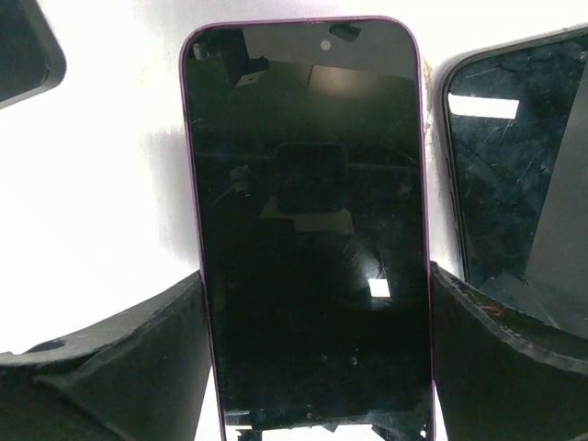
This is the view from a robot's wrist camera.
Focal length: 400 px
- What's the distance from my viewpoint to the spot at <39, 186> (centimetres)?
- Estimated at 15.1 centimetres.
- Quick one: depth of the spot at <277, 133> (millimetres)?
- The camera is 117 millimetres from the spot at <277, 133>.
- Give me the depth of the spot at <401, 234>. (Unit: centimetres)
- About 12.1 centimetres.
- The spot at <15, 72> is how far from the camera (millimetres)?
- I'd estimate 134 millimetres.
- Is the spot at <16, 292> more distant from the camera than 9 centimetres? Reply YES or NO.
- YES
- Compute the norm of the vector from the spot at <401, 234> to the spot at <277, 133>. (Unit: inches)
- About 1.9 inches.
